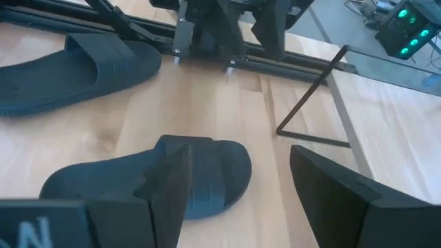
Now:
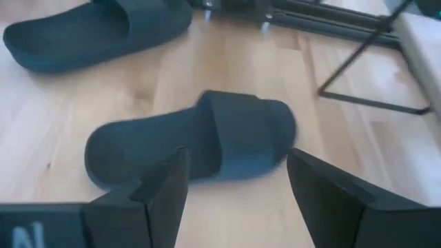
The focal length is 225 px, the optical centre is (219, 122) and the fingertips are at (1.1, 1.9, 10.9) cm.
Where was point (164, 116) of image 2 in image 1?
[125, 157]
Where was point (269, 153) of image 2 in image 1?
[221, 194]
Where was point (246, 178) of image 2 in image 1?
[198, 217]
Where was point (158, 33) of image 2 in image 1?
[127, 77]
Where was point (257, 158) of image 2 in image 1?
[208, 200]
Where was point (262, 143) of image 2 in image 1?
[214, 184]
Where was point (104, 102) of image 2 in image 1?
[68, 143]
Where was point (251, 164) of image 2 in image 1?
[202, 205]
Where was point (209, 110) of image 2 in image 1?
[164, 153]
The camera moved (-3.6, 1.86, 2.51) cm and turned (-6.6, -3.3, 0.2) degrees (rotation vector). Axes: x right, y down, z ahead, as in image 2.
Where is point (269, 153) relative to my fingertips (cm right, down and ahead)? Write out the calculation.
In image 1: (221, 194)
Lens distortion: small
Without the rotation = (221, 194) rotated by (6.6, 3.3, -0.2) degrees = (234, 166)
Disparity in x = 234 - 269 = -35 px
Pixels from centre = 234 - 219 = 15 px
Depth = (focal length × move right - pixels from centre × move ahead) / disparity = (225 × (-3.6) - 15 × 2.51) / (-35) = (-810 - 37.65) / (-35) = -847.65 / (-35) = 24.2 cm
Right of the camera = (x - centre x) × depth / focal length = (269 - 219) × 24.2 / 225 = 5.4 cm
Down from the camera = (y - centre y) × depth / focal length = (153 - 122) × 24.2 / 225 = 3.3 cm
Offset = (right, down, depth) - fingertips = (5.4, 3.3, 24.2) - (1.1, 1.9, 10.9) = (4.3, 1.4, 13.3) cm
Between the fingers? no
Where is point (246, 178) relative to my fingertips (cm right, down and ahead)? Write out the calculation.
In image 1: (198, 217)
Lens distortion: small
Without the rotation = (198, 217) rotated by (6.6, 3.3, -0.2) degrees = (212, 188)
Disparity in x = 212 - 246 = -34 px
Pixels from centre = 212 - 219 = -7 px
Depth = (focal length × move right - pixels from centre × move ahead) / disparity = (225 × (-3.6) - (-7) × 2.51) / (-34) = (-810 - (-17.57)) / (-34) = -792.43 / (-34) = 23.3 cm
Right of the camera = (x - centre x) × depth / focal length = (246 - 219) × 23.3 / 225 = 2.8 cm
Down from the camera = (y - centre y) × depth / focal length = (178 - 122) × 23.3 / 225 = 5.8 cm
Offset = (right, down, depth) - fingertips = (2.8, 5.8, 23.3) - (1.1, 1.9, 10.9) = (1.7, 3.9, 12.4) cm
Between the fingers? no
